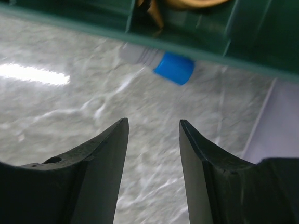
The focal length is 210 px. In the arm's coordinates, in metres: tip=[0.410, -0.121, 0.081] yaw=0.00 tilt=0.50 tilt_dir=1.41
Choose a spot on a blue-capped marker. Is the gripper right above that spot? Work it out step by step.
Blue-capped marker: pixel (166, 64)
Where the gripper would land: (149, 91)
Error right in the image ≈ 0.015 m
Error up in the image ≈ 0.033 m
Image right, in the arm's axes = (cos(yaw), sin(yaw)) = (cos(0.00), sin(0.00)) = (1.000, 0.000)
Image up, in the arm's axes = (-sin(yaw), cos(yaw)) = (0.000, 1.000)
Move = error right · image right + error up · image up = 0.015 · (1.000, 0.000) + 0.033 · (0.000, 1.000) = (0.015, 0.033) m
Goal = tip + move = (0.410, -0.121) + (0.015, 0.033) = (0.425, -0.088) m
Distance to move = √(0.015² + 0.033²) = 0.036 m
Lined up (within 0.02 m)? 0.036 ≥ 0.02, so no
